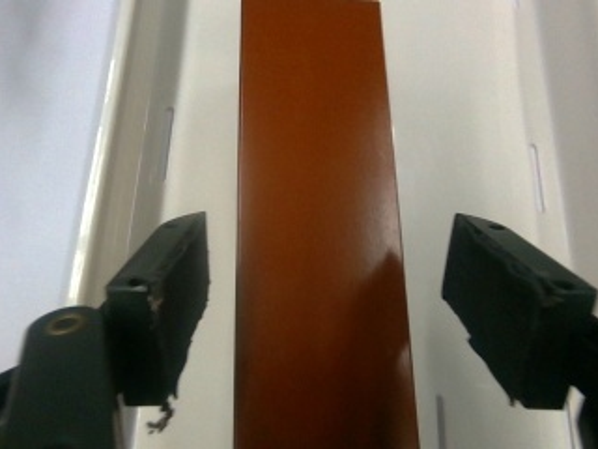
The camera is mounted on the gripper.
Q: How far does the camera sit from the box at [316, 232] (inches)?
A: It's about 4.6 inches away.
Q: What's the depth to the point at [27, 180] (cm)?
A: It's 16.3 centimeters away.
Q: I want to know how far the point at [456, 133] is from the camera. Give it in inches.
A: I'd say 7.8 inches.
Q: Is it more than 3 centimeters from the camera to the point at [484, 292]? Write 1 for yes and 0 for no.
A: 1
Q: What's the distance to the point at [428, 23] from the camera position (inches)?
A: About 8.3 inches.
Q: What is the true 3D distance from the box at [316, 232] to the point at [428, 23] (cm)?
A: 15.7 centimeters
